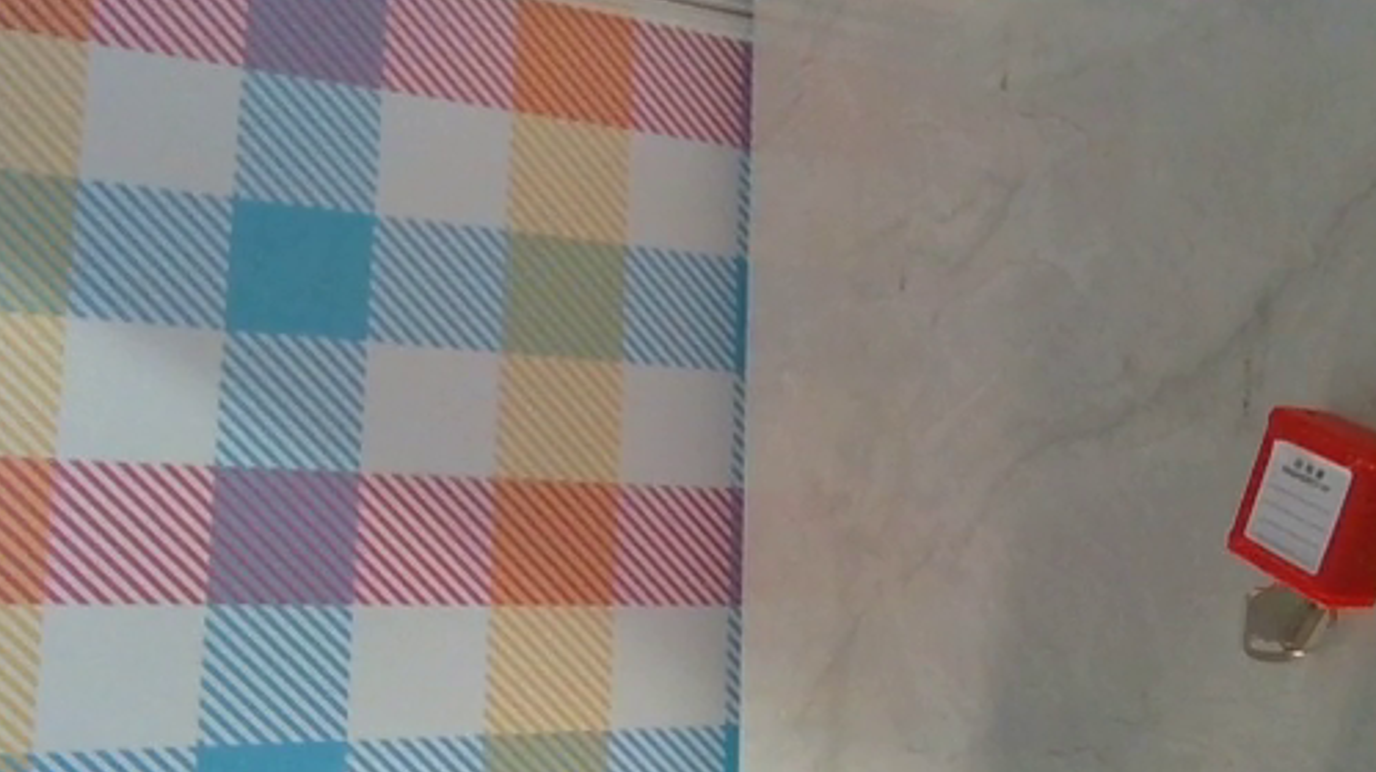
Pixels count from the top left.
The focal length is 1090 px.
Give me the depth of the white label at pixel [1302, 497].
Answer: 29.4 centimeters
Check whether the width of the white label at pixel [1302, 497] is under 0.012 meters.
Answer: No
